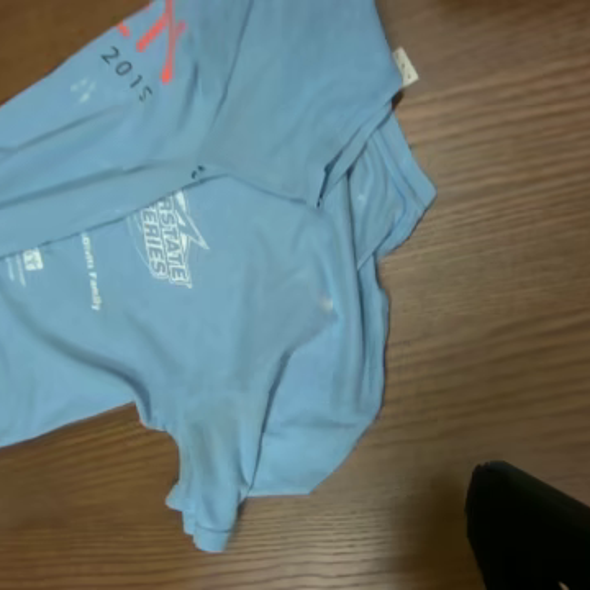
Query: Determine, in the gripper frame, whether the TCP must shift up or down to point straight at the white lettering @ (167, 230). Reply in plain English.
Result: In the gripper's frame, the vertical direction toward the white lettering @ (167, 230) is down.
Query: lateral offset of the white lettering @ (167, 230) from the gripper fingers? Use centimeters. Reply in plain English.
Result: The lateral shift required before the jaws line up with the white lettering @ (167, 230) is 4.7 centimeters left.
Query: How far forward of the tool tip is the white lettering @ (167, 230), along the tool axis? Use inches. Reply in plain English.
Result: In the pointing direction, the distance still to close between the jaws and the white lettering @ (167, 230) is 13.5 inches.
